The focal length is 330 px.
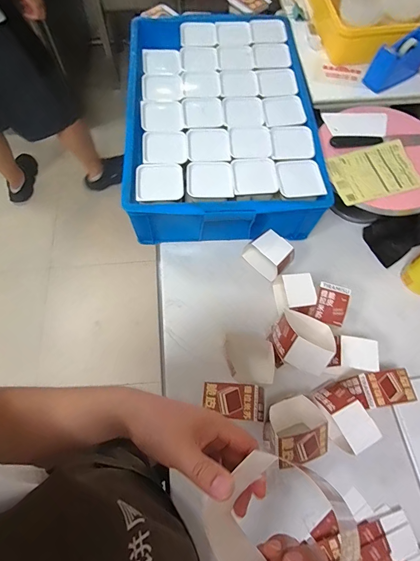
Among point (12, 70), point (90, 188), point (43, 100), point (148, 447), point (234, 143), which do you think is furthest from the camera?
point (90, 188)

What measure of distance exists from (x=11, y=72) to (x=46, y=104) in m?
0.178

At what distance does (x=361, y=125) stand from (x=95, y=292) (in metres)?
1.326

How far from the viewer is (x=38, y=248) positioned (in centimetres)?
179.3

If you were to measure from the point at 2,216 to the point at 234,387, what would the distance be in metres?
1.949

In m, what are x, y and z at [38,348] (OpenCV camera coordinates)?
(-0.841, 0.333, 1.612)

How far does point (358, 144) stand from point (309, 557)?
762mm

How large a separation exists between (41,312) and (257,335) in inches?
53.93

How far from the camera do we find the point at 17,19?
3.436 ft

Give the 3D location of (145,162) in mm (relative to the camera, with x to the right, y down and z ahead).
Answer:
(-135, -248, 696)

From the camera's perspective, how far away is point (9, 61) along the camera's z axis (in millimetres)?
1138

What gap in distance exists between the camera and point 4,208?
76.40 inches

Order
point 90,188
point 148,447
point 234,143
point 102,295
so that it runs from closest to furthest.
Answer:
point 148,447, point 234,143, point 102,295, point 90,188

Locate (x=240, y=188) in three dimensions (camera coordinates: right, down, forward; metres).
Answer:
(0.063, -0.190, 0.685)

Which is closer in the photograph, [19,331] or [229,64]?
[229,64]

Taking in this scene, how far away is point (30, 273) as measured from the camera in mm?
1794

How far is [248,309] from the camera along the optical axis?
2.437 ft

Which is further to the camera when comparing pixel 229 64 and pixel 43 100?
pixel 43 100

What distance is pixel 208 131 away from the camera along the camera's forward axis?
744 mm

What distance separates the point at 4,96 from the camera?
127.0 centimetres

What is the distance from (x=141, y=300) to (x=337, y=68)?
1.139m

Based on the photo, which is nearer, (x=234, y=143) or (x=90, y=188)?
(x=234, y=143)

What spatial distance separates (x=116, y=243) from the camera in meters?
1.749
